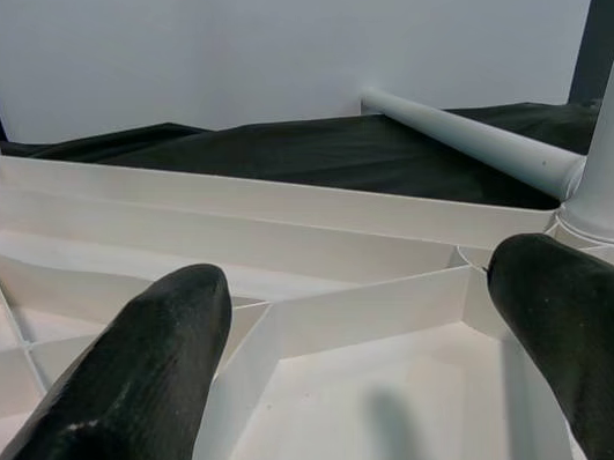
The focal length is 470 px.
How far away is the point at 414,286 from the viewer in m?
0.233

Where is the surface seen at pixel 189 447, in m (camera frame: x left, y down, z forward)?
(0.020, 0.036, 0.080)

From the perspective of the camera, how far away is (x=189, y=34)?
57.9 cm

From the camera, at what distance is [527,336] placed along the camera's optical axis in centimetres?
8.9

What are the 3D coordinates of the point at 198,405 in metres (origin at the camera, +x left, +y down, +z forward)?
(0.019, 0.031, 0.084)

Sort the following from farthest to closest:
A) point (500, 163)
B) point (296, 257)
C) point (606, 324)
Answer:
point (500, 163) > point (296, 257) > point (606, 324)

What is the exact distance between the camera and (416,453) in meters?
0.177

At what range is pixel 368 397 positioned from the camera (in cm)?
20.3

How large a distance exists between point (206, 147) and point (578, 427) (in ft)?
1.606

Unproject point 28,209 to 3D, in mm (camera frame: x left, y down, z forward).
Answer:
(198, -15, 340)

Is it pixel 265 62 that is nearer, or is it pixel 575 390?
pixel 575 390

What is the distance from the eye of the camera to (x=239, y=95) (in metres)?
0.625

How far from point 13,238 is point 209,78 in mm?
351

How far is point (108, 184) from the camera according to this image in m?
0.365

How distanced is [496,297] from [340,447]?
0.109m

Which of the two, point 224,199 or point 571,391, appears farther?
point 224,199

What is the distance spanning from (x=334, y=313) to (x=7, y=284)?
0.619 feet

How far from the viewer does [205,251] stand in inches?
12.13

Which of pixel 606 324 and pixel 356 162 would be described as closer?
pixel 606 324

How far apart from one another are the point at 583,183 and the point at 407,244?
0.343 ft

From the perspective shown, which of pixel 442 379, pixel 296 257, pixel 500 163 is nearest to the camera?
pixel 442 379

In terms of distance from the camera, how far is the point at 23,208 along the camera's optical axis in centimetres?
34.1

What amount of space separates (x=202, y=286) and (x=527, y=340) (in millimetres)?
63
